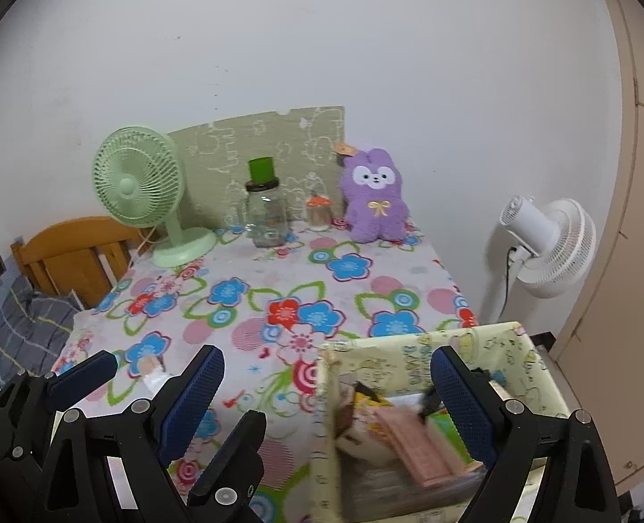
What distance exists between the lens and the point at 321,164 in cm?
63.5

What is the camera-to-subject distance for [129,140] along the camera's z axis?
0.37m

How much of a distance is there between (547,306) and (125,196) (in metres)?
1.50

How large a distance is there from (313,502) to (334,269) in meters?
0.40

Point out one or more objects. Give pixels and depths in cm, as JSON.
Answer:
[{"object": "purple plush bunny", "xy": [376, 197], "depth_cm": 54.8}, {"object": "pale yellow fabric box", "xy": [418, 338], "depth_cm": 21.5}, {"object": "blurred soft toy", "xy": [360, 414], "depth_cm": 18.6}]

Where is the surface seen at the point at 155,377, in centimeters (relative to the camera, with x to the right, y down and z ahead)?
(-22.1, 15.0, 29.1)

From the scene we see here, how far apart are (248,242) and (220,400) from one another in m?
0.40

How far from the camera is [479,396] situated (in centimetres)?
7.1

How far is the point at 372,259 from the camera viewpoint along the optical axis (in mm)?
512

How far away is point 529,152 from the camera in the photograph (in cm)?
58.5

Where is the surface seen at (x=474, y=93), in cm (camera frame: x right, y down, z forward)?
(38.2, -43.0, 52.1)

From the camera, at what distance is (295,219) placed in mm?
706

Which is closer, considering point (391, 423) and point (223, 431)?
point (391, 423)

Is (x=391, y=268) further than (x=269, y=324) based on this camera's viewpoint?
Yes

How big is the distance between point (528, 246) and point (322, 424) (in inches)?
26.67

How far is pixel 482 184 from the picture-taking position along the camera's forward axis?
64.8 cm

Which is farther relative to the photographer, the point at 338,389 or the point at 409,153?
the point at 409,153

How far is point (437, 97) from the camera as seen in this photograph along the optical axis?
1.765 ft
